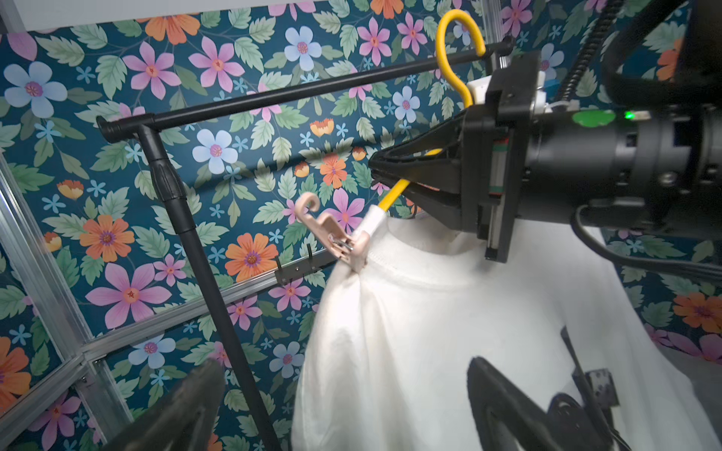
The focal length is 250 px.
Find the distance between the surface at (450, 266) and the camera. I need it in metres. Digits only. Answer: 0.197
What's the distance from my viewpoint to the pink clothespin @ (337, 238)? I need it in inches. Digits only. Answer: 6.3
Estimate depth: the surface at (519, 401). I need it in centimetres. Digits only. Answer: 6.8
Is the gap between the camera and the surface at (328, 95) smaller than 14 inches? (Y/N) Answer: N
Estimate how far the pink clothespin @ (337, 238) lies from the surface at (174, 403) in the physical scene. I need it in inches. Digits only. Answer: 4.1
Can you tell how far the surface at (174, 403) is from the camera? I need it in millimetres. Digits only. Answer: 77
